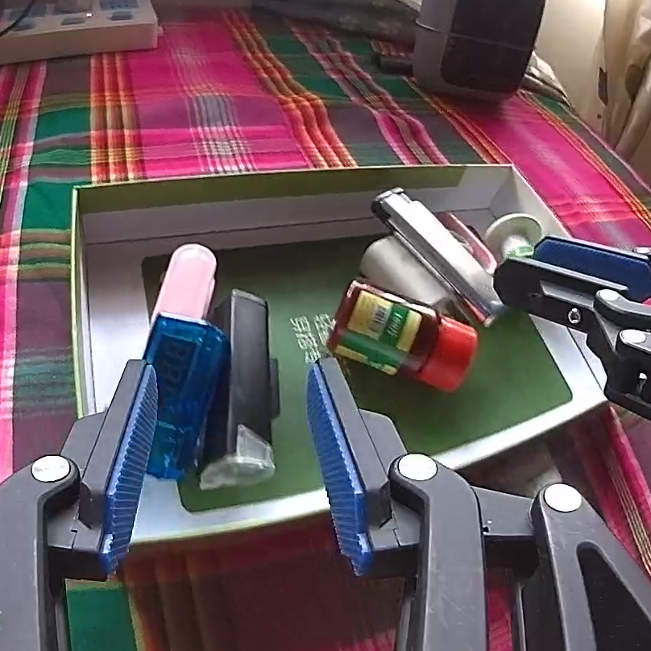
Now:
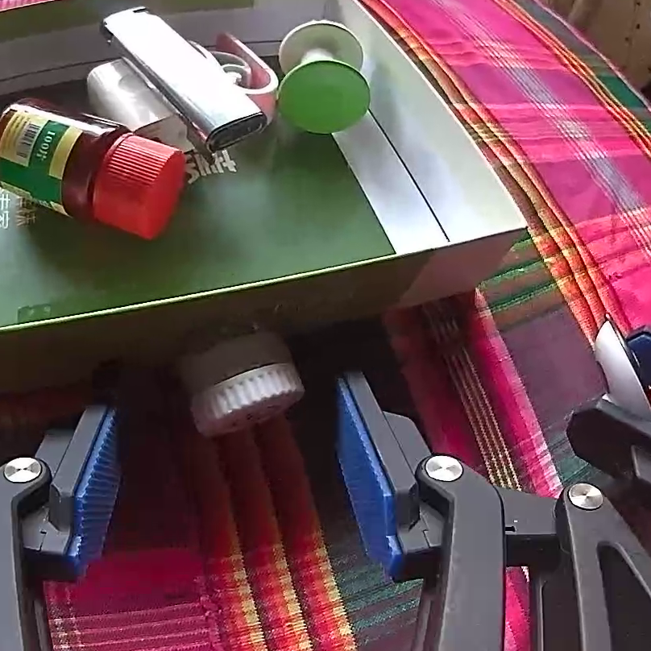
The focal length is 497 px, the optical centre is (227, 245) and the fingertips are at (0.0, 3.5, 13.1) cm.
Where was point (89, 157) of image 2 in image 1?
[428, 336]
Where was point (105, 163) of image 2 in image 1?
[439, 341]
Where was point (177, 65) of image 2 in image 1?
[448, 251]
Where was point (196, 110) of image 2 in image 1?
[474, 294]
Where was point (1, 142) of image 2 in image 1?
[352, 318]
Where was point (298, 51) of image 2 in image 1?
[502, 235]
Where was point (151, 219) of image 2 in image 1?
[458, 380]
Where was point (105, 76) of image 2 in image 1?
[387, 253]
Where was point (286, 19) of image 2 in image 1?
[475, 196]
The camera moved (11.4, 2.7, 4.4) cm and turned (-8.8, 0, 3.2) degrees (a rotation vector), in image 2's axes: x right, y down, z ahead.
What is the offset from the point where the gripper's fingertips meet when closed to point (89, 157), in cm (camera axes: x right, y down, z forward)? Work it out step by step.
Same point in image 1: (428, 336)
Lens distortion: noticeable, but triangulation still works here
Without the rotation = (428, 336) rotated by (8.8, 0, -3.2) degrees = (428, 248)
Shift in x = 428 − 89 = 339 px
Pixels from centre = 428 − 227 = 201 px
Depth = (focal length × move right − pixels from centre × move ahead) ÷ shift = (497 × 11.4 − 201 × 4.4) ÷ 339 = (5665.8 − 884.4) ÷ 339 = 4781.4 ÷ 339 = 14.1 cm
Right of the camera ≈ -4.1 cm
Down from the camera ≈ -2.6 cm
From the fingertips = (right, down, depth) − fingertips = (-4.1, -2.6, 14.1) − (0.0, 3.5, 13.1) = (-4.1, -6.1, 1.0) cm
If I closed now, would that point be between the fingertips? no
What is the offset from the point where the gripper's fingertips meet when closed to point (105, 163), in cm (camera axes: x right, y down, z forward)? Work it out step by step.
Same point in image 1: (439, 341)
Lens distortion: noticeable, but triangulation still works here
Without the rotation = (439, 341) rotated by (8.8, 0, -3.2) degrees = (439, 252)
Shift in x = 439 − 105 = 334 px
Pixels from centre = 439 − 227 = 212 px
Depth = (focal length × move right − pixels from centre × move ahead) ÷ shift = (497 × 11.4 − 212 × 4.4) ÷ 334 = (5665.8 − 932.8) ÷ 334 = 4733 ÷ 334 = 14.2 cm
Right of the camera = (x − centre x) × depth ÷ focal length = (105 − 227) × 14.2 ÷ 497 = -3.5 cm
Down from the camera = (y − centre y) × depth ÷ focal length = (163 − 245) × 14.2 ÷ 497 = -2.3 cm
From the fingertips = (right, down, depth) − fingertips = (-3.5, -2.3, 14.2) − (0.0, 3.5, 13.1) = (-3.5, -5.8, 1.1) cm
If I closed now, would that point be between the fingertips? no
